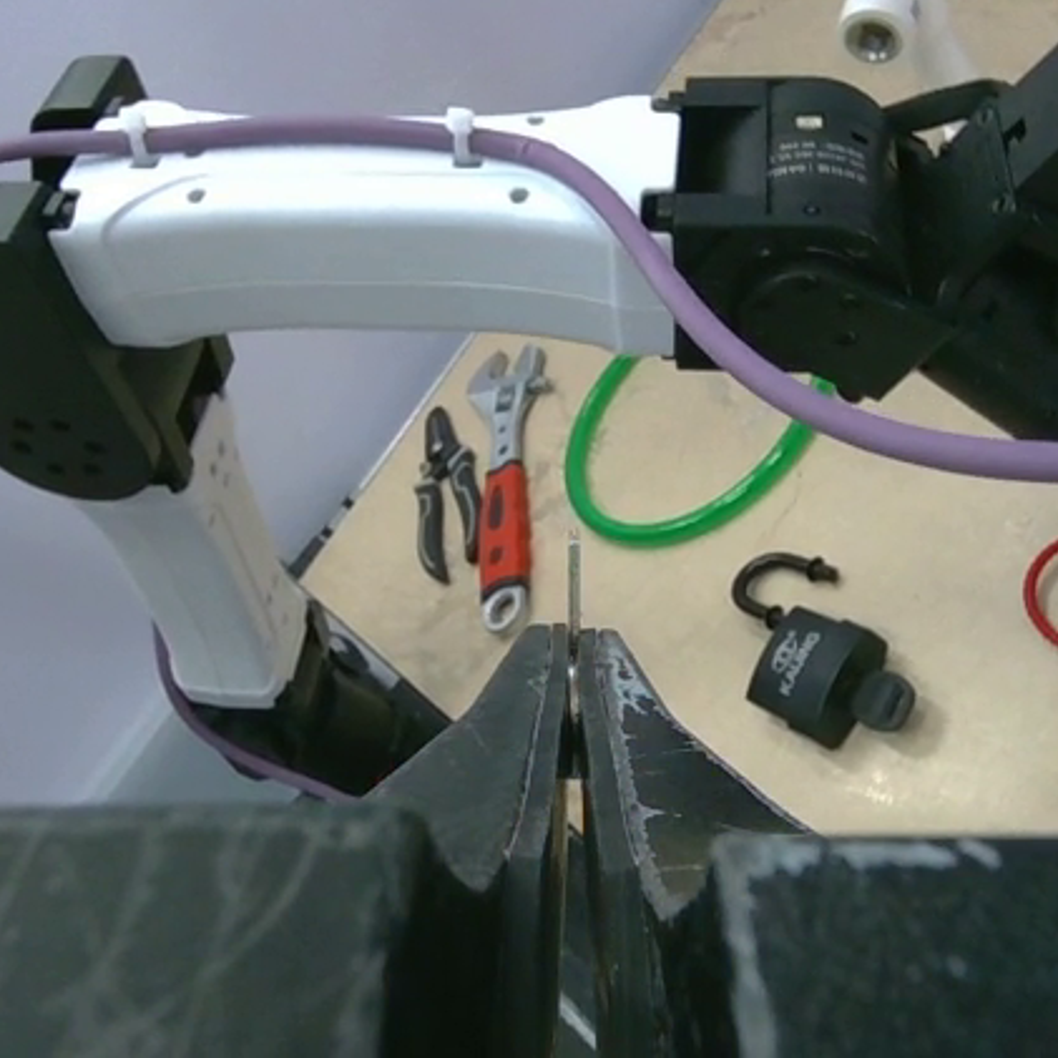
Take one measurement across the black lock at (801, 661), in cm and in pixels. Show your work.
Actual size ≈ 6.2 cm
Edge pixels: (748, 698), (855, 624)
Size in the image = √((855 - 748)² + (698 - 624)²) = 130 px
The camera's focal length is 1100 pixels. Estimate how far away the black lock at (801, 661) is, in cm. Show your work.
Distance from the camera = focal length × actual size / size in the image = 1100 × 6.2 / 130 = 52.5 cm
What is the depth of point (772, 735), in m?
0.524
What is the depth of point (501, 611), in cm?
68.2
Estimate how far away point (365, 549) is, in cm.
82.9
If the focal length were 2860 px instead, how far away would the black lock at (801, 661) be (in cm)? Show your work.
Distance from the camera = focal length × actual size / size in the image = 2860 × 6.2 / 130 = 136.4 cm
